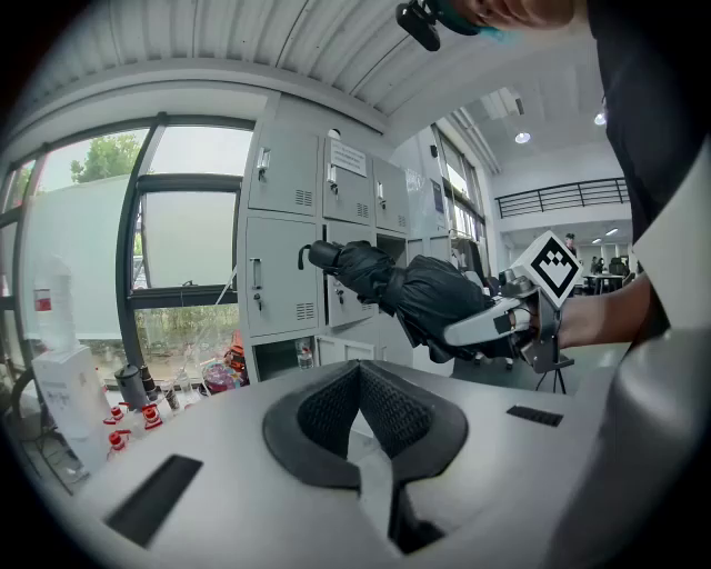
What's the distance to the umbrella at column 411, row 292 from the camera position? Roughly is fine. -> 8in
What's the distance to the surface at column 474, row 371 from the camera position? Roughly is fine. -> 50in
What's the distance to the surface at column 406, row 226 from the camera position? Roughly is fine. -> 40in
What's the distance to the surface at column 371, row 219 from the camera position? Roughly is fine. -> 33in
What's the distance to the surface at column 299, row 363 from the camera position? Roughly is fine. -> 28in
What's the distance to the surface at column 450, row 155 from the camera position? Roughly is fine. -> 135in
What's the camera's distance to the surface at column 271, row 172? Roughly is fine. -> 22in
